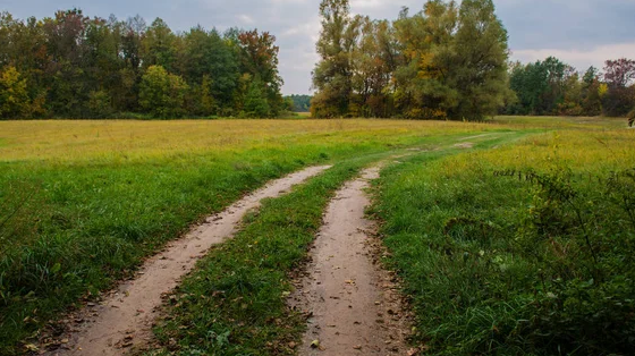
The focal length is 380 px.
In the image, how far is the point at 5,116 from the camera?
64899 millimetres

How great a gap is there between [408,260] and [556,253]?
6.86ft

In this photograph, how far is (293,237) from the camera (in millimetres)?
7477

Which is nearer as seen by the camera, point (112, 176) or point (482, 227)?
point (482, 227)

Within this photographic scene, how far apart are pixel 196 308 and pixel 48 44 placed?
91.8m

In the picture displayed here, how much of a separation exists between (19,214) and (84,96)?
267 ft

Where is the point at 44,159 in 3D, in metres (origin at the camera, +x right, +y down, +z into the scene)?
(-11.76, -0.80, 16.16)

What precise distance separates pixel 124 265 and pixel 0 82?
79.8m

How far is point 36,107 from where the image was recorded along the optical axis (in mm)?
67099

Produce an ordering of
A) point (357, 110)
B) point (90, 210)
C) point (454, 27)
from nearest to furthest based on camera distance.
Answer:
point (90, 210) < point (454, 27) < point (357, 110)

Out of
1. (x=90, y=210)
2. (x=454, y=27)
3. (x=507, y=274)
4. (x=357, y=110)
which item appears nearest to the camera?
(x=507, y=274)

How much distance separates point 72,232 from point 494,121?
6050cm

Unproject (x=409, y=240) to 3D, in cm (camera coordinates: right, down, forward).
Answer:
(170, 116, 700)

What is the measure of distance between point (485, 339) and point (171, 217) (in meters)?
6.77

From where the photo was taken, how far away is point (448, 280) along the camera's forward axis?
16.9 feet

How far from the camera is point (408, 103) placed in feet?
217

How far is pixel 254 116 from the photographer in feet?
256

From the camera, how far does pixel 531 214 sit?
6.45 metres

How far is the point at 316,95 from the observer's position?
225 feet

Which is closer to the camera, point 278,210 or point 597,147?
point 278,210

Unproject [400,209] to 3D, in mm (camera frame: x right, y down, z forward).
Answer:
(1939, 727, 8837)

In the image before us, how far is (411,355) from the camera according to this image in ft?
13.7
